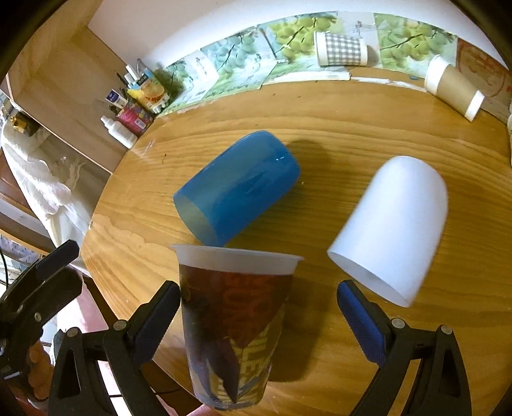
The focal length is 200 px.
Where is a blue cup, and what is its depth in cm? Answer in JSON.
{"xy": [237, 189], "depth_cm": 14.9}
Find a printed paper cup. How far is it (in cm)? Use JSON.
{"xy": [234, 326], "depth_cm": 8.7}
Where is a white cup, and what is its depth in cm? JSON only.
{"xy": [394, 224], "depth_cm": 9.2}
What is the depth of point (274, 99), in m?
0.255
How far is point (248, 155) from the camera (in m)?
0.149
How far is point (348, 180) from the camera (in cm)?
16.7
